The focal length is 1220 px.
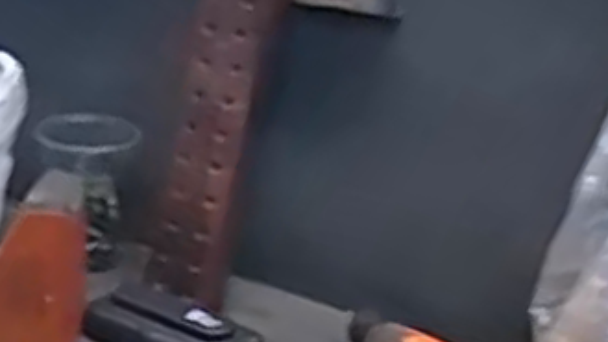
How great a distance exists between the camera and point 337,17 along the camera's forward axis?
0.740 metres

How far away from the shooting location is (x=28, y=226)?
673 millimetres

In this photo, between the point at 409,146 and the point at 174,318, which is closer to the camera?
the point at 174,318

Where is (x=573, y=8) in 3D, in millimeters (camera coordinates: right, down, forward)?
(147, -89, 689)

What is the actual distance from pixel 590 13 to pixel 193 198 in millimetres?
255

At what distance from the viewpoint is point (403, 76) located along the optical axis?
76.0 centimetres

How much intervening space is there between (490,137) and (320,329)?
160mm

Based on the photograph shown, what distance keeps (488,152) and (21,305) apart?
0.294 m

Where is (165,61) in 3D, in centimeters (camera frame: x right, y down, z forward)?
(-9.5, -7.5, 84.1)

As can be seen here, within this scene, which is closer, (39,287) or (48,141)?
(39,287)

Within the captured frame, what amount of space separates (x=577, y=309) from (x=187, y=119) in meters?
0.263

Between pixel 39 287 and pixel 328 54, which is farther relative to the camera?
pixel 328 54

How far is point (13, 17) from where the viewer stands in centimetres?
91.1

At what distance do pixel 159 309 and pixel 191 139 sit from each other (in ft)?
0.353

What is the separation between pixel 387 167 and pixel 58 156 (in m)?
0.210

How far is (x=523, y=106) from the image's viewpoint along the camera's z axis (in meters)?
0.731

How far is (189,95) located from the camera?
2.451ft

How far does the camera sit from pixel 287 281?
0.803m

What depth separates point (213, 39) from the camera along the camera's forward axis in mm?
730

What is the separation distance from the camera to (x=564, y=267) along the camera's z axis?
0.614m

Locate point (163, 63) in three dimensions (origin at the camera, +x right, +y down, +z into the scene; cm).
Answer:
(-9.7, -7.4, 84.2)
